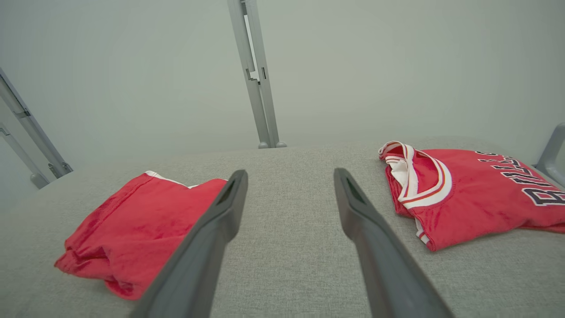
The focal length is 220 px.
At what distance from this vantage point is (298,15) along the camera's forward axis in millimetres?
590

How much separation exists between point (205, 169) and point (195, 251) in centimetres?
39.7

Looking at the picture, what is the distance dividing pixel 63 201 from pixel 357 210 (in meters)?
0.590

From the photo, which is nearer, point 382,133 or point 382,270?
point 382,270

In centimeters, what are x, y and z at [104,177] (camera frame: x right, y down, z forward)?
(-40.8, 4.4, 49.3)

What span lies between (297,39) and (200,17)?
0.294 m

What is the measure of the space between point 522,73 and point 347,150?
0.632m

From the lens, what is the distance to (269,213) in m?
0.307

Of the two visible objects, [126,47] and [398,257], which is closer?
[398,257]

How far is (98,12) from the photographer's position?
0.652m

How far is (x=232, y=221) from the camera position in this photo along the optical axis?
0.084m

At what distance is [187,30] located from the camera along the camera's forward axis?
65.4 centimetres

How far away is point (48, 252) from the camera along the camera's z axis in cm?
30.7

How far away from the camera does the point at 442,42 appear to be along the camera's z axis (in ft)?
1.896

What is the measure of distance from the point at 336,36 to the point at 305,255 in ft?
1.935

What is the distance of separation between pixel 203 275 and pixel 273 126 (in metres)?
0.732

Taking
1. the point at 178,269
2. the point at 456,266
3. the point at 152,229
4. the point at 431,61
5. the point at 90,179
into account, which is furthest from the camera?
the point at 431,61

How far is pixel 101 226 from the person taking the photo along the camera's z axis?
0.832 feet

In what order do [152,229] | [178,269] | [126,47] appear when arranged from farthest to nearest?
[126,47] > [152,229] > [178,269]

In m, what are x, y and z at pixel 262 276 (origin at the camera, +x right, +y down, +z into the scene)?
(-0.020, 0.127, 0.232)

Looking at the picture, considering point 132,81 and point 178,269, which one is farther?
point 132,81

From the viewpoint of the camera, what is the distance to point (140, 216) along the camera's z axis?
0.265 m

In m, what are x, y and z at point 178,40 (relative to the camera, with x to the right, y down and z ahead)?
(-0.322, -0.369, 0.673)
